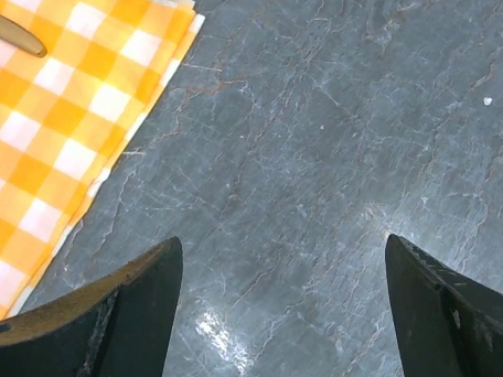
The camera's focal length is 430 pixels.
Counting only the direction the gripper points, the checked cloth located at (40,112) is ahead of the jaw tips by 0.176 metres.
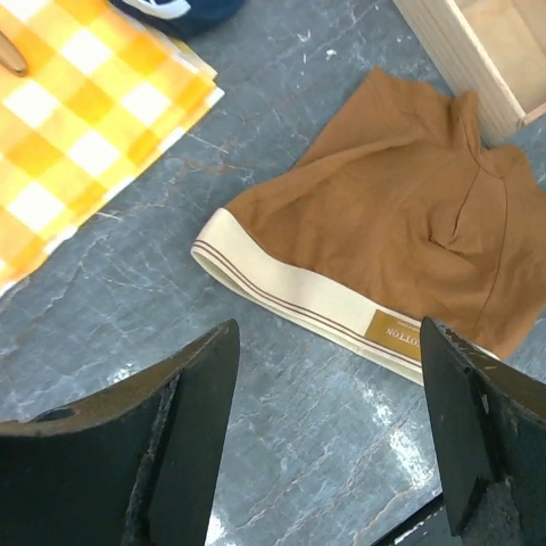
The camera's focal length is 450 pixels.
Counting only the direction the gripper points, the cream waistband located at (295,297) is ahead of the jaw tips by 0.110 metres.
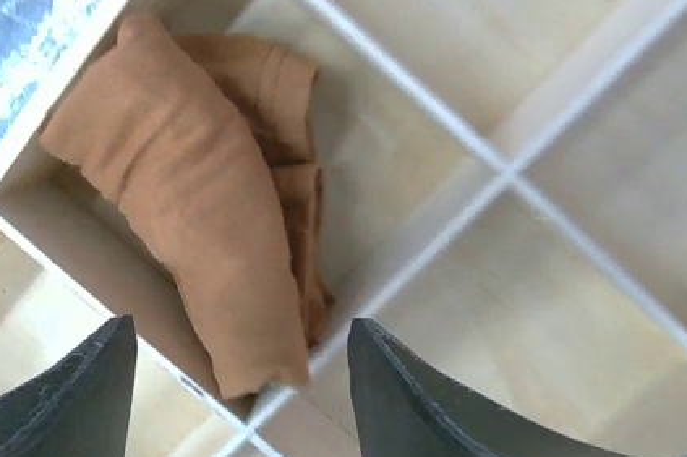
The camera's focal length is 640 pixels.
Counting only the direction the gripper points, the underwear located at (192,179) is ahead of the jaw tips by 0.047 metres.
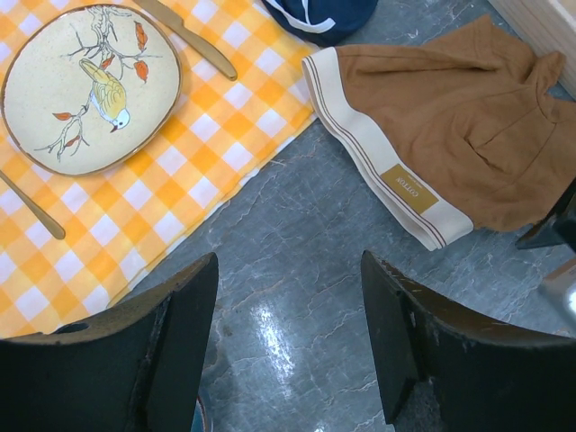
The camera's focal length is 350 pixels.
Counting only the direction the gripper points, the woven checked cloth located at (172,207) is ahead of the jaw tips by 0.157 metres.
